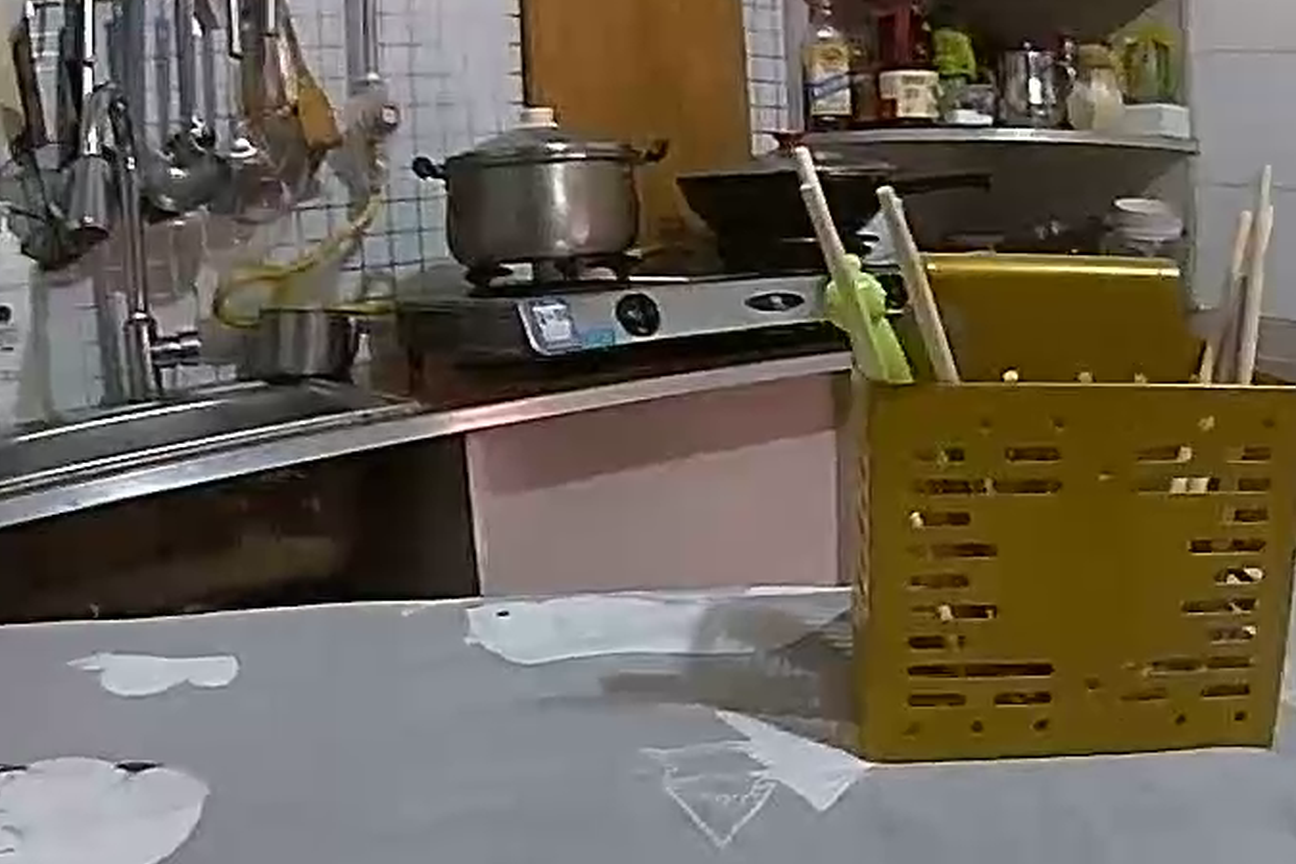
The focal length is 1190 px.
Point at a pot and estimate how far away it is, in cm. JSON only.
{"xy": [540, 200], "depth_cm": 135.9}
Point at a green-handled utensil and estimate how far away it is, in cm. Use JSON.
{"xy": [861, 306], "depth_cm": 35.6}
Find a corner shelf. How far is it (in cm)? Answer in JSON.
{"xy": [991, 37], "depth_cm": 202.9}
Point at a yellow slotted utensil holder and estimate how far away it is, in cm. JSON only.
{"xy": [1078, 555], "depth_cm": 37.9}
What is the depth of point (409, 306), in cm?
147.7
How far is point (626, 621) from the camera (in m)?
0.516
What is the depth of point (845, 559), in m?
1.623
